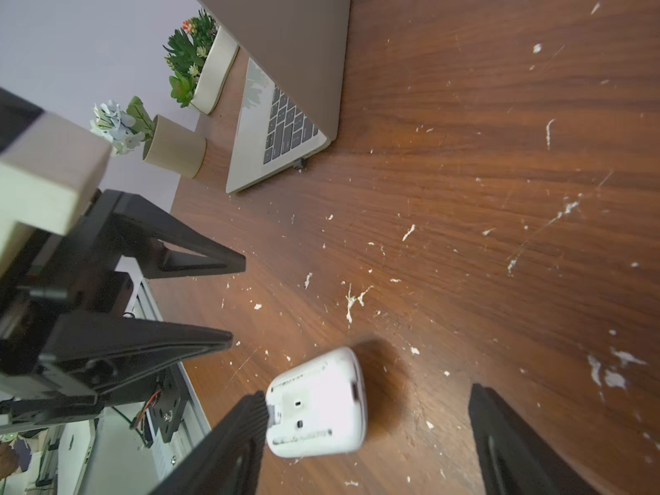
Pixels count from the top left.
Q1. Measure the sideways offset of the white mouse from the jaws.
A1. 2.6 cm to the left.

Q2. How much farther forward along the gripper's pointing direction is the white mouse than the fingertips?
A2. Approx. 5.1 cm.

